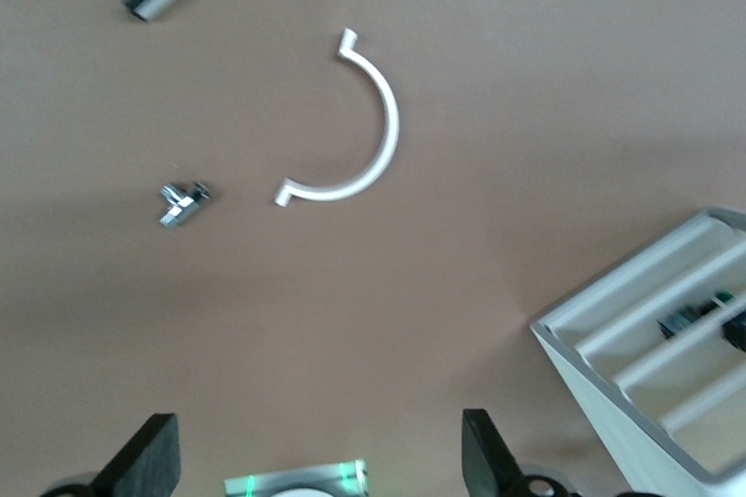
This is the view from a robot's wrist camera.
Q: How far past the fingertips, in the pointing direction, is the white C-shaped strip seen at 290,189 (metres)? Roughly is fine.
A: 0.37 m
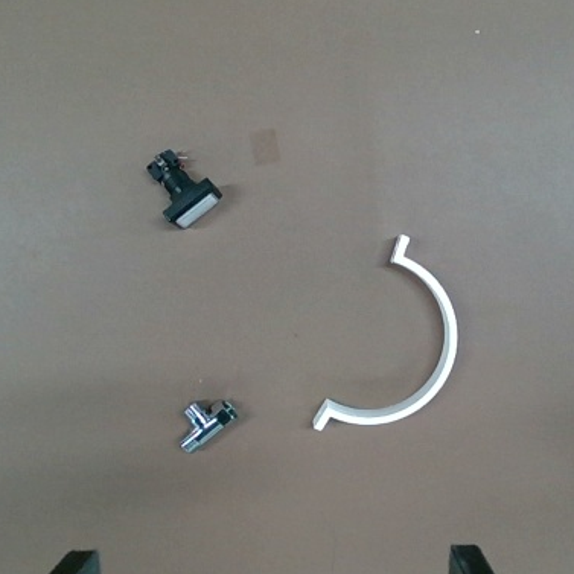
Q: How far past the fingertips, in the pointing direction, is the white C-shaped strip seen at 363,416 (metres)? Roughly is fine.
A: 0.39 m
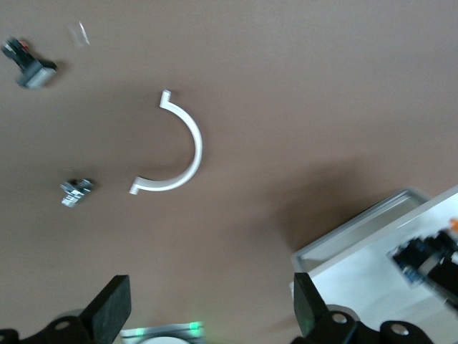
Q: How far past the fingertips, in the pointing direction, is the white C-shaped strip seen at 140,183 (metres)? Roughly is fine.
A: 0.34 m
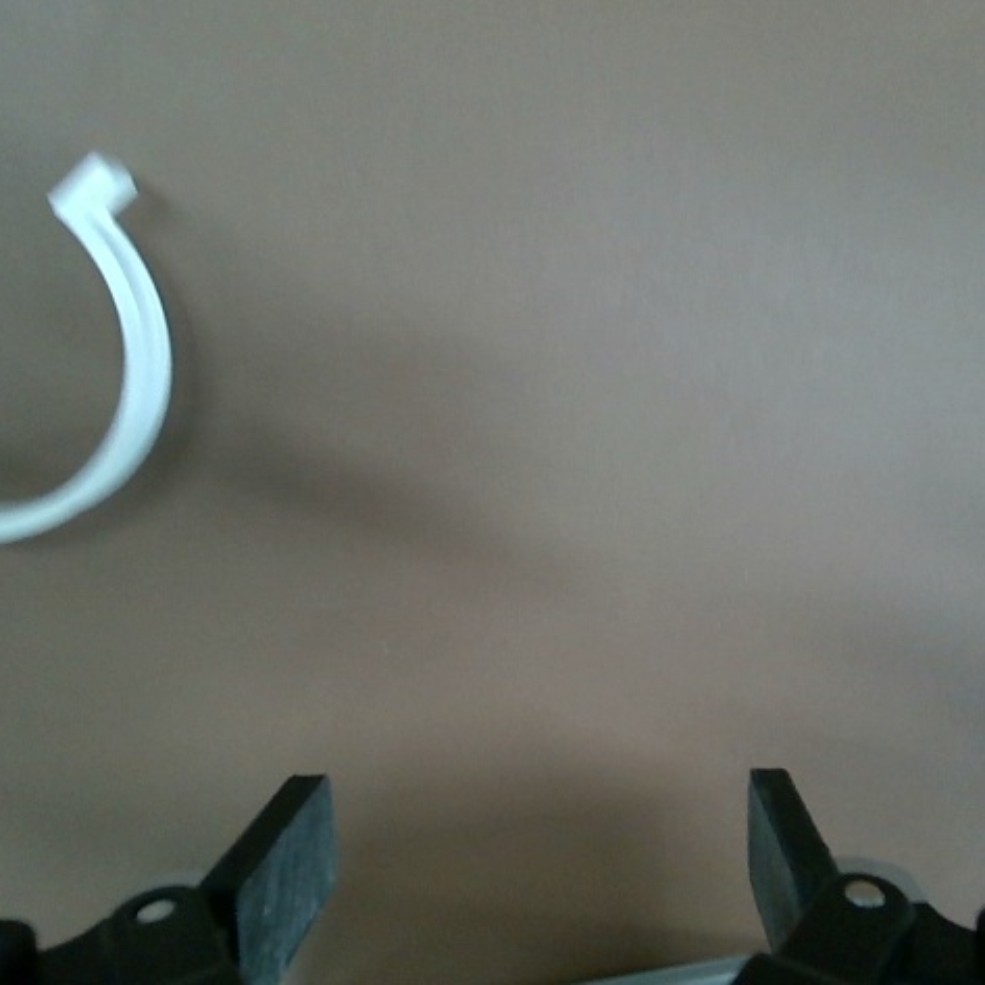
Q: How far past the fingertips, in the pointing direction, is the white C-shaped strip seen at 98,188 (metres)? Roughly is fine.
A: 0.17 m
